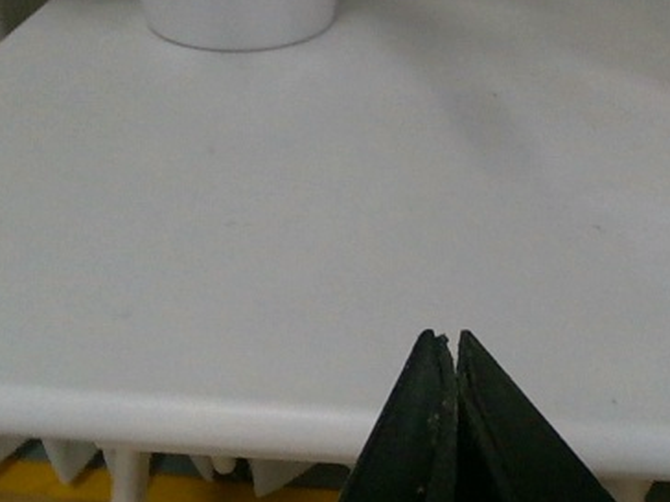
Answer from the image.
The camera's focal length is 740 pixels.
What distance is the spot at (549, 341) from the camera at (cm)? A rough figure will do. Leave out the unit.
Answer: 30
Can you measure the spot at (624, 70) to the spot at (549, 341) (cm)? A rough figure will do. Leave out the unit.
Answer: 28
Where along the depth axis is the spot at (291, 39), counting from the camera (cm)? A rough figure will do. Leave out the unit.
Answer: 52
Work out how far the spot at (646, 124) is from the camera's viewpoint. I need it in cm. A rough figure will do. Leave out the unit.
Answer: 44
Give an estimate of the distance between the spot at (626, 192) and the spot at (646, 124). I need it in cm. A rough figure will do. Leave out the unit.
Answer: 8
Quick one: depth of the spot at (15, 326) (cm)? A rough figure will do. Leave out the unit.
Answer: 30
Find out if the spot at (175, 403) is farther than 20 centimeters from the camera
(yes/no)
Answer: yes
What's the camera's distance to the spot at (624, 70) (cm)? A rough figure will do. Leave out the unit.
Answer: 50
